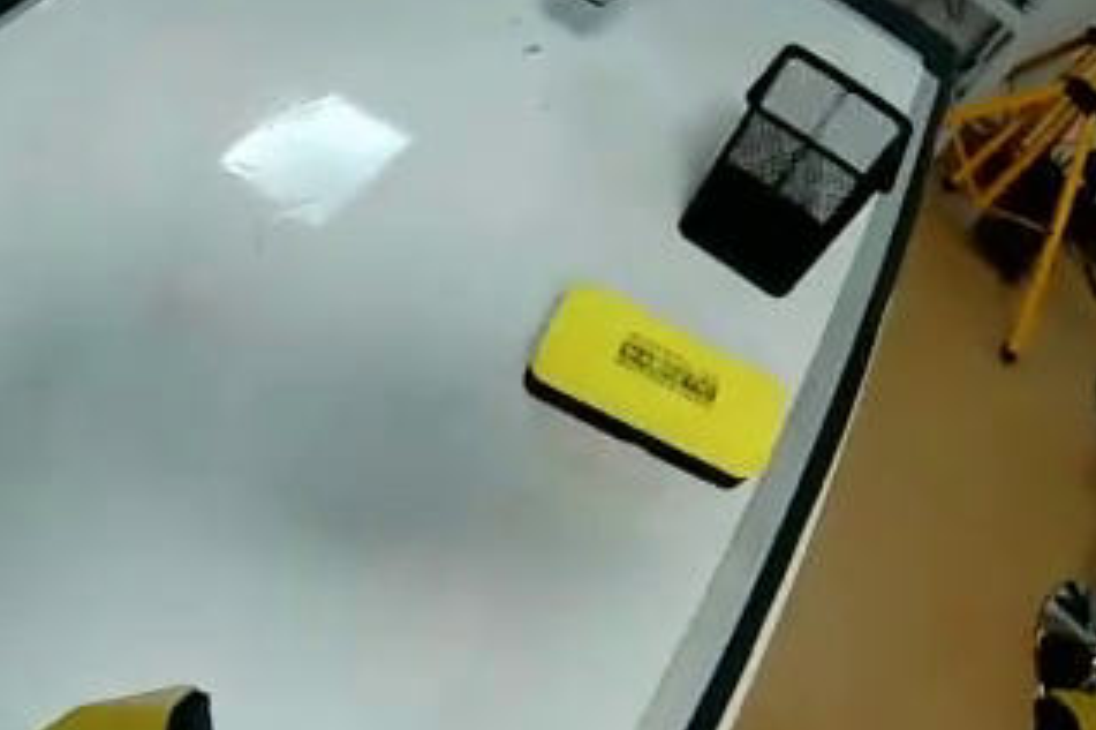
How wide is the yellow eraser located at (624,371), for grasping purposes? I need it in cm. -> About 5.4 centimeters across.
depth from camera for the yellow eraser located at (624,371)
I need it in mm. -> Its depth is about 307 millimeters.
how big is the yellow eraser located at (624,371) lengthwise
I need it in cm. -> Estimated 11.1 centimeters.
